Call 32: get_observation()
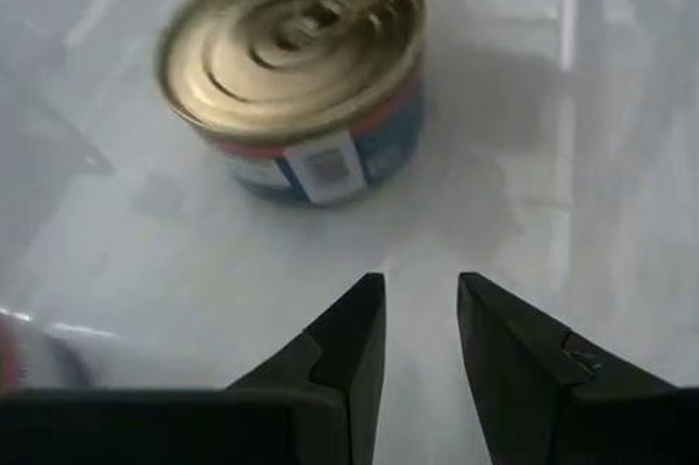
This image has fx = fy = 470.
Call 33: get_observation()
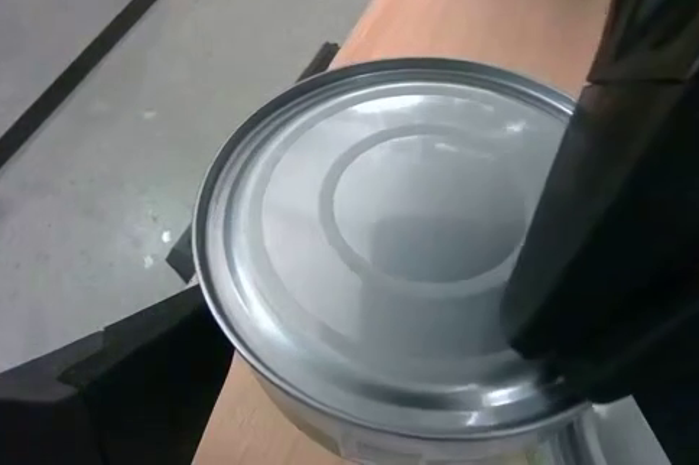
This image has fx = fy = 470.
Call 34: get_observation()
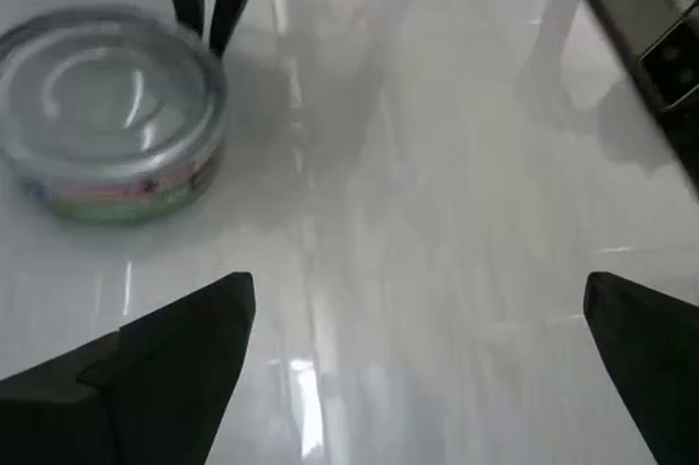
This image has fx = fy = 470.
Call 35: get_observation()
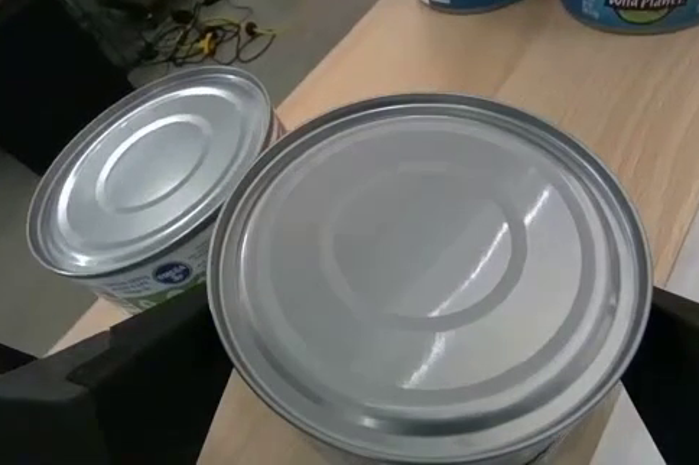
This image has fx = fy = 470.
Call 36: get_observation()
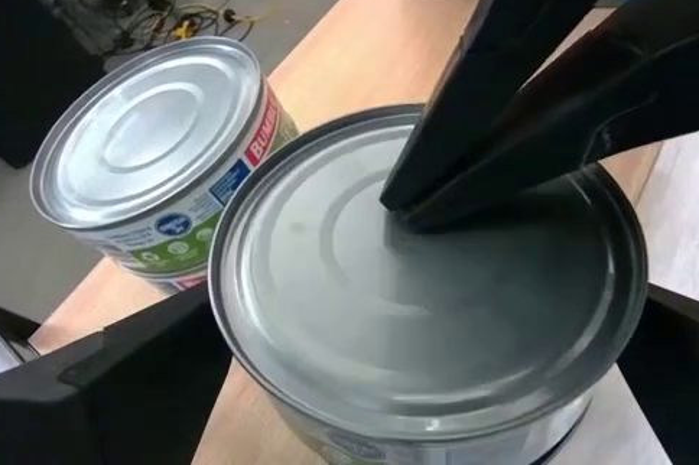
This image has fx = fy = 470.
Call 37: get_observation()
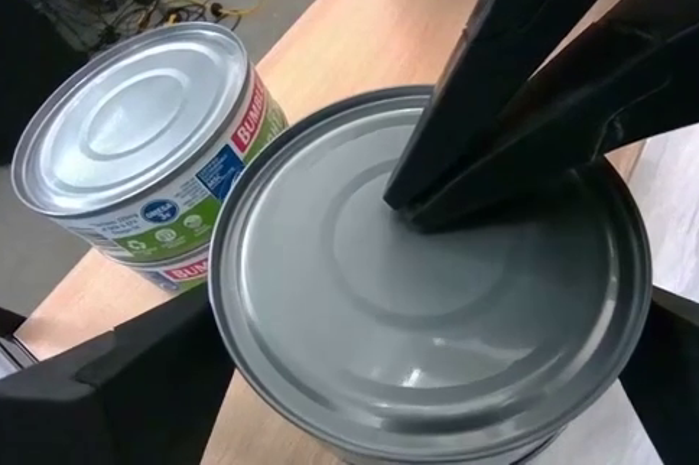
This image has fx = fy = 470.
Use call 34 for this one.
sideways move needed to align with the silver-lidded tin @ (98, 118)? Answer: For the silver-lidded tin @ (98, 118): 4.4 inches left.
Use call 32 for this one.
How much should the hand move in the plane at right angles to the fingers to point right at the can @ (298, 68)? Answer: Approximately 1.4 inches left and 1.9 inches up.
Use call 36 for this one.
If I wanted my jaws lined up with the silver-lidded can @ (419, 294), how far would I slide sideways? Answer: 0.1 inches left, approximately.
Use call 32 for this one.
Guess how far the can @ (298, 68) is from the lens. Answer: Estimated at 5.6 inches.
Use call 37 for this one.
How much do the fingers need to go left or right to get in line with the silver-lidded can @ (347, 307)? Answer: For the silver-lidded can @ (347, 307): 0.6 inches left.
